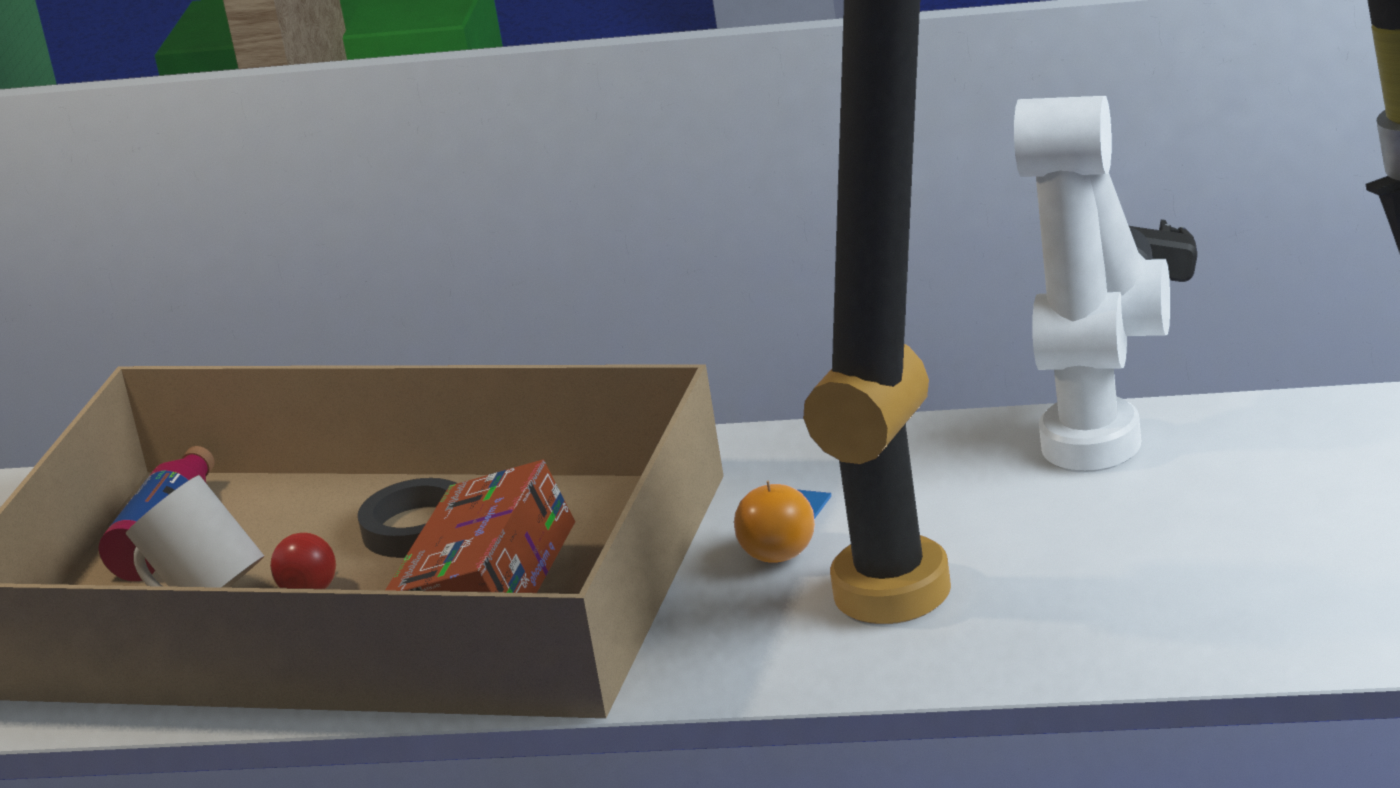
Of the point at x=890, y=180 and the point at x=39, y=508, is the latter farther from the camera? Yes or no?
yes
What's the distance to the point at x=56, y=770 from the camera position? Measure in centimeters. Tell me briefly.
About 283cm from the camera.
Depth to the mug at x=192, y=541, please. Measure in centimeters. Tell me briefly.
292cm or so.
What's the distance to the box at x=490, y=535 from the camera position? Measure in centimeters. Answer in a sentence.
The depth is 285cm.
